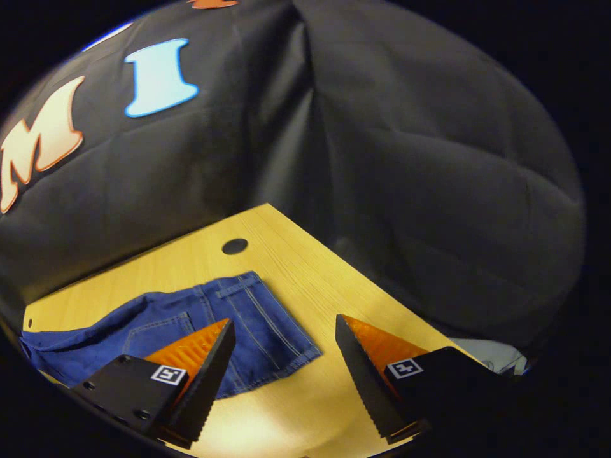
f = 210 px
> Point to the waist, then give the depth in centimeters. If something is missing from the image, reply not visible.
(263, 318), 23.1 centimetres
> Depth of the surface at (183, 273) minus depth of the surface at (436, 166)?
-11.2 centimetres
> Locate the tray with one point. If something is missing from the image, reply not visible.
not visible
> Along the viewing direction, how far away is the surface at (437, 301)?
57.4 centimetres
